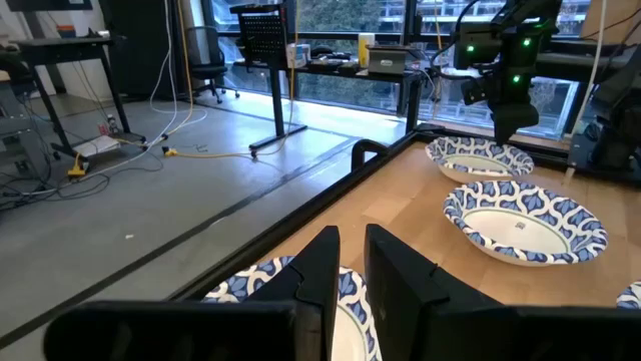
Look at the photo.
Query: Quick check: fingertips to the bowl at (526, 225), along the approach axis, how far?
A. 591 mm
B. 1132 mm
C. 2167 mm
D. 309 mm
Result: D.
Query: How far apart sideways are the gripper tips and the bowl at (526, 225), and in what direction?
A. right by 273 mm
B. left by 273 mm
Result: A.
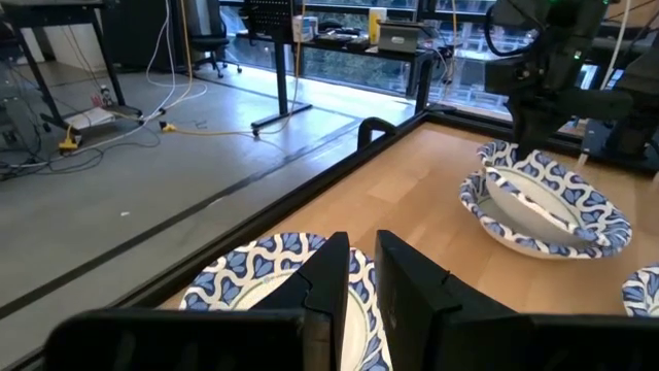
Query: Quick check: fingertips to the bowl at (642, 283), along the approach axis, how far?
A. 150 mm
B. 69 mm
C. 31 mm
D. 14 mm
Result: A.
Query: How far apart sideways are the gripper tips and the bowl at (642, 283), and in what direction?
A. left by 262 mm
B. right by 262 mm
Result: B.
